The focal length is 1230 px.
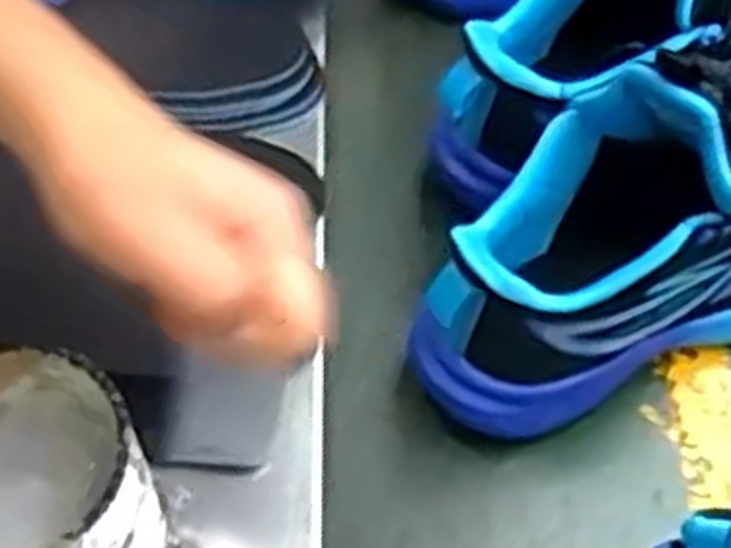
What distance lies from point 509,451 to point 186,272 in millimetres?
281

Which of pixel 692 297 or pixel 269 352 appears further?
pixel 692 297

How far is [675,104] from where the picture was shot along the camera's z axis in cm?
48.3

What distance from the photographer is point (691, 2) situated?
558 millimetres

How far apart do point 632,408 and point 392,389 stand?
0.365ft

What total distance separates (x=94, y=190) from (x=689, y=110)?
0.833ft

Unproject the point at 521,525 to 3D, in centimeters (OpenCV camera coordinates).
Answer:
(6.8, 11.0, 53.9)

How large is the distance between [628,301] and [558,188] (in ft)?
0.200

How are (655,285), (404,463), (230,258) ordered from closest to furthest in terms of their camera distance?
1. (230,258)
2. (655,285)
3. (404,463)

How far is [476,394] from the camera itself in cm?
53.3

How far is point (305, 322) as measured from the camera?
0.329 meters

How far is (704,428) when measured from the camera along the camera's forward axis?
570mm

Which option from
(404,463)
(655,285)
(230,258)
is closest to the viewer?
(230,258)

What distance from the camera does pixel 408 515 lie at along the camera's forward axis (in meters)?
0.541

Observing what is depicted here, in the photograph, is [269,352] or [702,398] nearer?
[269,352]

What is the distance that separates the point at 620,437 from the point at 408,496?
0.102 metres

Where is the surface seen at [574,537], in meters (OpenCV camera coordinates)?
(0.090, 0.114, 0.536)

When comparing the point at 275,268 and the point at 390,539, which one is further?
the point at 390,539

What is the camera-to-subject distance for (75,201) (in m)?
0.329

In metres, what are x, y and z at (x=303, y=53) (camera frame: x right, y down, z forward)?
(-0.033, -0.116, 0.645)

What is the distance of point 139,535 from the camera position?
43.5 cm

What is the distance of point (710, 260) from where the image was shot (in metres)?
0.514
